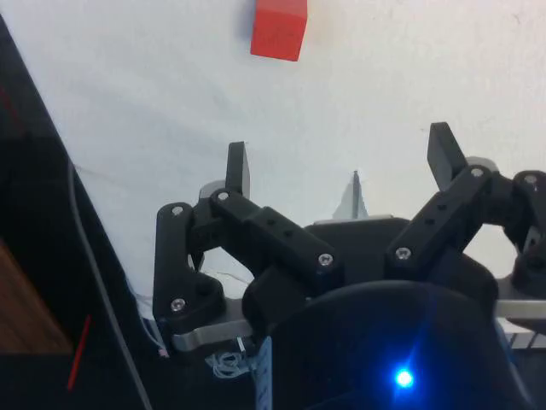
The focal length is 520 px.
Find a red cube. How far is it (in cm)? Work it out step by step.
Location: (281, 19)
Opposite edges: (254, 24), (304, 31)
Size in the image = sqrt((304 - 254)**2 + (31 - 24)**2) = 50 px
True size ~ 4.8 cm
Distance = focal length * true size / size in the image = 520 * 4.8 / 50 = 49.9 cm
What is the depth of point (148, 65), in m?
0.591
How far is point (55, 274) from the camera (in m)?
1.057
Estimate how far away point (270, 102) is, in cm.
62.3
